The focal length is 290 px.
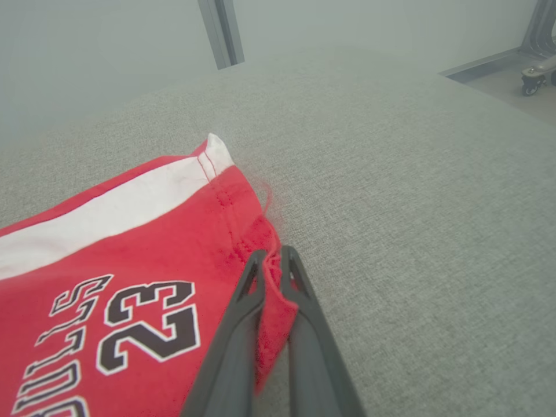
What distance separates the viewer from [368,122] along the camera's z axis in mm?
218

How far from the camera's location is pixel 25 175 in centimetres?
23.4

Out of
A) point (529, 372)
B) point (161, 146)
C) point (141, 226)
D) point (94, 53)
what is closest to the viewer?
point (529, 372)

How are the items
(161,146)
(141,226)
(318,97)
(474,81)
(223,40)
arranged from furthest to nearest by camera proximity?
(474,81) → (223,40) → (318,97) → (161,146) → (141,226)

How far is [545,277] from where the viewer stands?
124 mm

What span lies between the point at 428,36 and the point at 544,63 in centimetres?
35.5

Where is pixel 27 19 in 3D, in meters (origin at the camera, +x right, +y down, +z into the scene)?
(-0.420, -0.318, 0.473)

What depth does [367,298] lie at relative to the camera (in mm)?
125

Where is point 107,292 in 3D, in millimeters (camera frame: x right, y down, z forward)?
(-70, 34, 112)

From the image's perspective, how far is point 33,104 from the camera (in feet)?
1.791

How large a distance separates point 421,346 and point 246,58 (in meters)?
0.680

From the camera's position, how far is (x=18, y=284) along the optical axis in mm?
120

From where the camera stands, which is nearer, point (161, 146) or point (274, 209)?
point (274, 209)

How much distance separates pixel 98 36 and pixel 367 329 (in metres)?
0.660

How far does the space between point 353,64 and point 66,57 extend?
0.532m

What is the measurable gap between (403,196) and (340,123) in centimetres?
8.5

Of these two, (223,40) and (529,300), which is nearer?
(529,300)

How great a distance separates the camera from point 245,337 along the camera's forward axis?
6.4 cm

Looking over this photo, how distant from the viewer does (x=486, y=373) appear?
10.3cm

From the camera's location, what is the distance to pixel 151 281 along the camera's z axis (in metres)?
0.115

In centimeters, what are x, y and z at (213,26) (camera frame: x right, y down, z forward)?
(-13.0, -36.4, 59.7)

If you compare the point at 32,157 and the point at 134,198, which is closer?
the point at 134,198

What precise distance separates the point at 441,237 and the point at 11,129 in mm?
759
